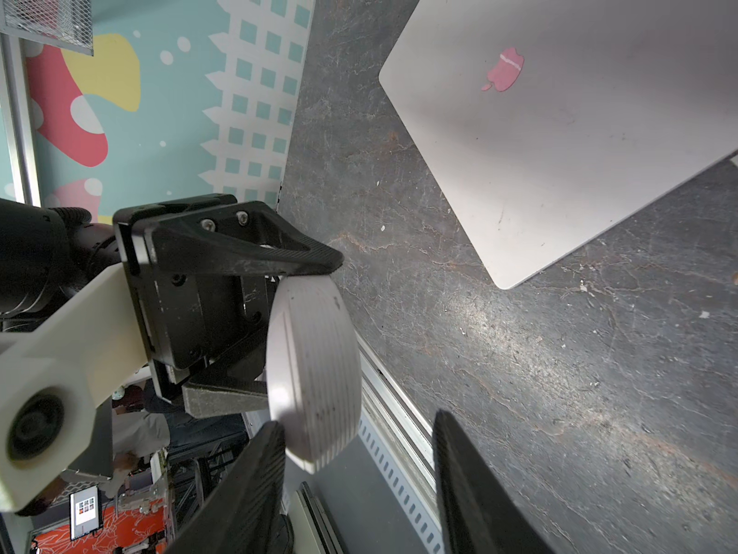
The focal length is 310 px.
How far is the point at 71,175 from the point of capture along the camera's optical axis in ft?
1.70

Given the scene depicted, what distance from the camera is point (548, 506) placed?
282 millimetres

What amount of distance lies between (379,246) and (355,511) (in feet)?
1.30

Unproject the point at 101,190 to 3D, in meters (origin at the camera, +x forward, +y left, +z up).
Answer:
(0.552, 0.505, 0.151)

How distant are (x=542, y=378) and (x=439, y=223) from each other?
0.565 feet

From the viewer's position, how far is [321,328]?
10.5 centimetres

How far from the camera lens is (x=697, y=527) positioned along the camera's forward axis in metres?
0.21

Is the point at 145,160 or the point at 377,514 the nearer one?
the point at 377,514

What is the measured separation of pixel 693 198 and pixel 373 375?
1.202 feet

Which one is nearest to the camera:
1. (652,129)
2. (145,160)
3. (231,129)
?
(652,129)

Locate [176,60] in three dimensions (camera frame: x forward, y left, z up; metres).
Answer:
(0.524, 0.343, 0.359)

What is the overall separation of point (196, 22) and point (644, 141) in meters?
0.66

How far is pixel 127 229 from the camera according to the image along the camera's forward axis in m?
0.14

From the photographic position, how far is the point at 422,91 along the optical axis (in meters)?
0.36

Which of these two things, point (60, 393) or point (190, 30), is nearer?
point (60, 393)

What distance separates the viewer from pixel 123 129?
0.53 meters

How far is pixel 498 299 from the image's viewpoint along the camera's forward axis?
0.31 meters
